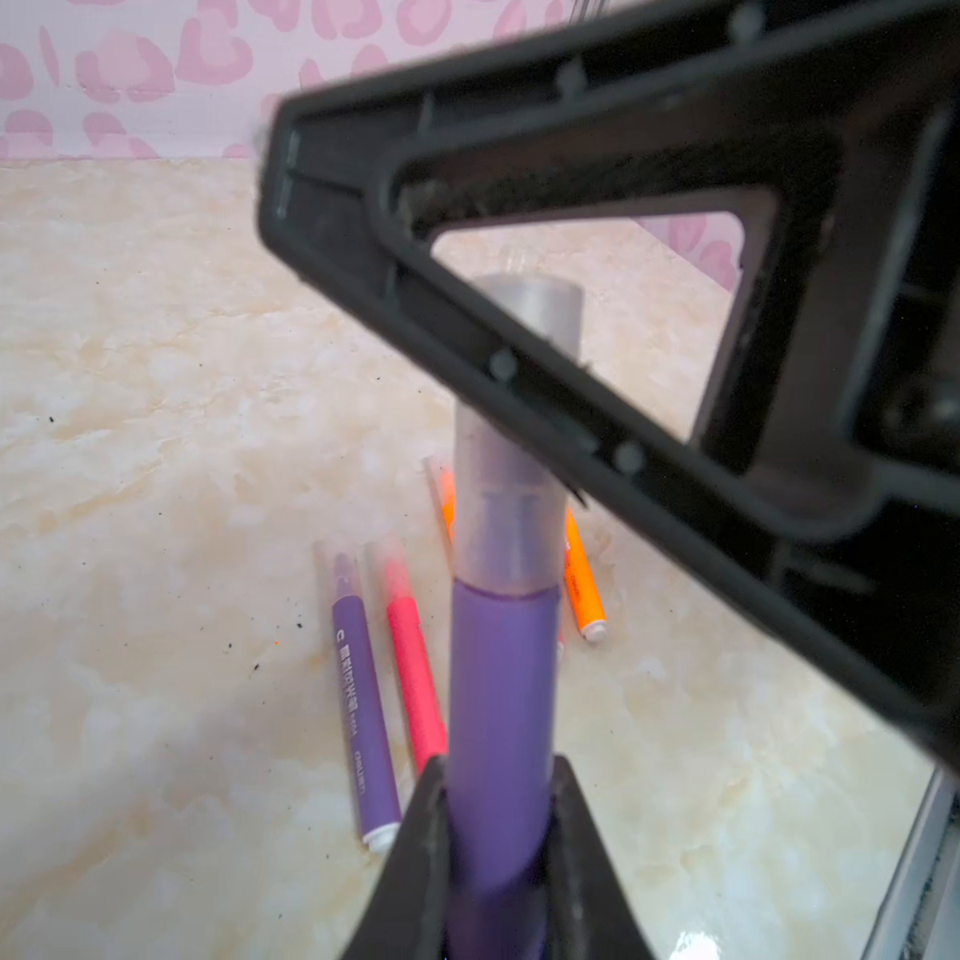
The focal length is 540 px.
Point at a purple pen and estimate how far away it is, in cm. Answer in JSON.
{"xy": [521, 702], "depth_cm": 6.9}
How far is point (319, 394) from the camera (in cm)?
35.4
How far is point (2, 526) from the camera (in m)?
0.246
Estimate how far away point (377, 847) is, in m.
0.204
